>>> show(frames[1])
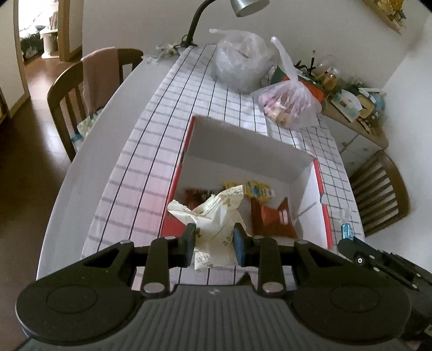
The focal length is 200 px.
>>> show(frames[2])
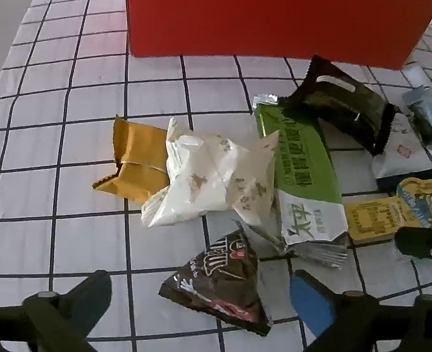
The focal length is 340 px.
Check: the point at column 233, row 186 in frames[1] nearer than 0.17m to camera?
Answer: No
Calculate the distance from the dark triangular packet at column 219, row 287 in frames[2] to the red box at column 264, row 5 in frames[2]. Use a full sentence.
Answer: Measured point to point, the dark triangular packet at column 219, row 287 in frames[2] and the red box at column 264, row 5 in frames[2] are 0.213m apart.
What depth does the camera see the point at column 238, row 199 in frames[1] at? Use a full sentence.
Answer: The distance between the lens and the point at column 238, row 199 in frames[1] is 0.152m.
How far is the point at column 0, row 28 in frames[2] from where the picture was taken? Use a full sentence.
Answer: The camera is separated from the point at column 0, row 28 in frames[2] by 0.297m.
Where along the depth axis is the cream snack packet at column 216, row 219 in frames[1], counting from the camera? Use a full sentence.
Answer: From the lens, the cream snack packet at column 216, row 219 in frames[1] is about 0.143m away.
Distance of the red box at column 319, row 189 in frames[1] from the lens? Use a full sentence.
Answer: The red box at column 319, row 189 in frames[1] sits 0.365m from the camera.
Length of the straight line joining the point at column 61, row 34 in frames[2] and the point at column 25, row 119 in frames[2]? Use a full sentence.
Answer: A string stretched from the point at column 61, row 34 in frames[2] to the point at column 25, row 119 in frames[2] would measure 0.112m.
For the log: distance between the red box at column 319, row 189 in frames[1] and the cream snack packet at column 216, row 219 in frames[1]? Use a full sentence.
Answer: Measured in 3D, the distance from the red box at column 319, row 189 in frames[1] to the cream snack packet at column 216, row 219 in frames[1] is 0.305m.
